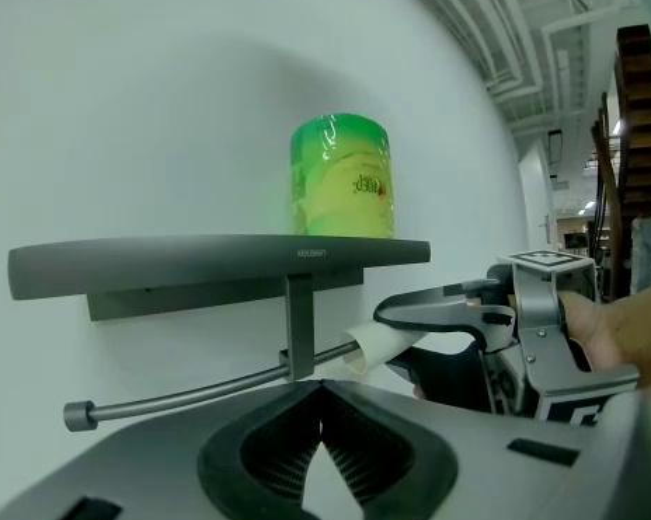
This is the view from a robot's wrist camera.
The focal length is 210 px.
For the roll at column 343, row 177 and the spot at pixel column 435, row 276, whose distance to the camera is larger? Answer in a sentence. In this photo, of the roll at column 343, row 177 and the spot at pixel column 435, row 276, the more distant one is the spot at pixel column 435, row 276.
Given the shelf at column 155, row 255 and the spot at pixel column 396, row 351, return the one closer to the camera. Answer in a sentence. Of the spot at pixel column 396, row 351 and the shelf at column 155, row 255, the one nearer the lens is the shelf at column 155, row 255.
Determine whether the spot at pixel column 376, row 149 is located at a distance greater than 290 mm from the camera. No
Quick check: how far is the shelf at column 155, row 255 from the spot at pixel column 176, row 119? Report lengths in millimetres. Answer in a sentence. Taking depth into account, the shelf at column 155, row 255 and the spot at pixel column 176, row 119 are 157 mm apart.
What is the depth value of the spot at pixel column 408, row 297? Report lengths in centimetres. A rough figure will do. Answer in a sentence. The z-distance from the camera to the spot at pixel column 408, row 297 is 17 cm.
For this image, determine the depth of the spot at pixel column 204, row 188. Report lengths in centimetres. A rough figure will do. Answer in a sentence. From where the picture was taken, the spot at pixel column 204, row 188 is about 16 cm away.
